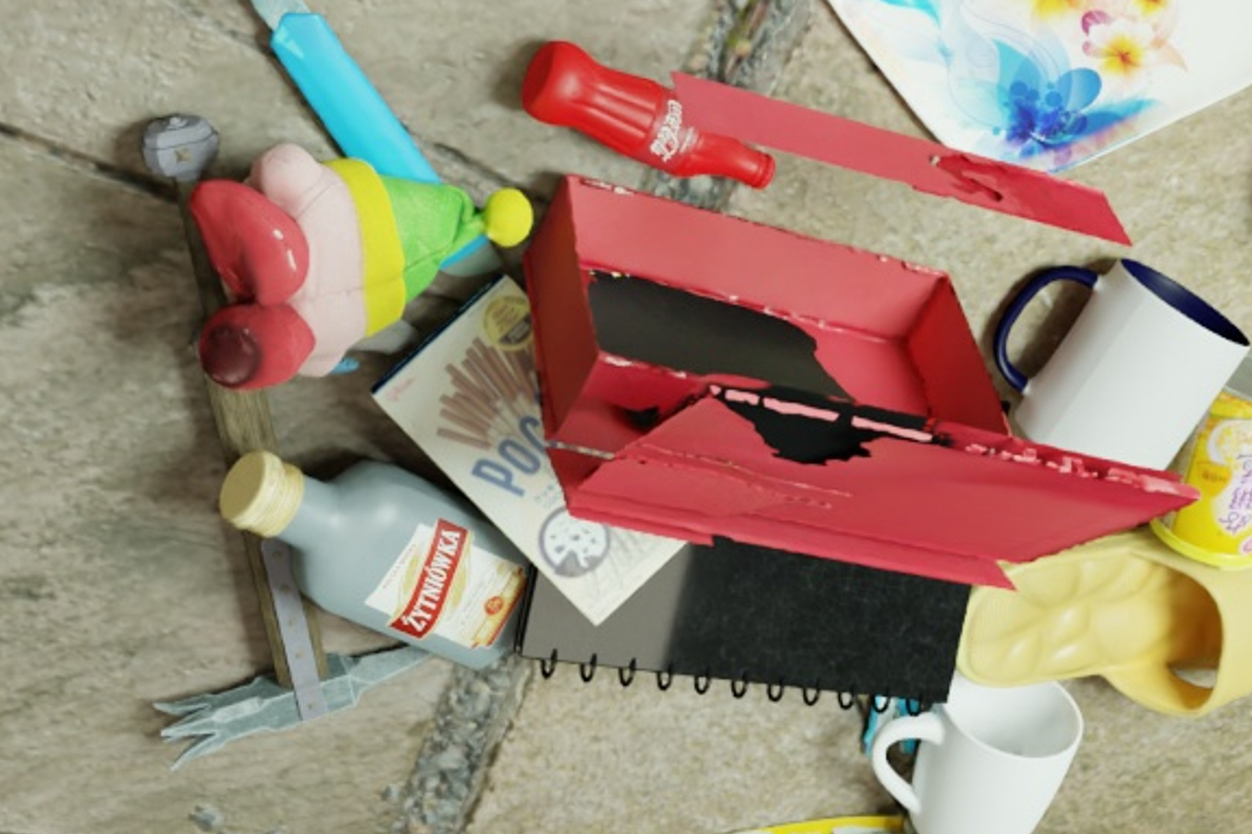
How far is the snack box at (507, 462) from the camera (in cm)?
91.5
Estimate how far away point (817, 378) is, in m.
0.765
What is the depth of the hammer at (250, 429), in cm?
90.4
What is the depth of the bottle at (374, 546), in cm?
91.9
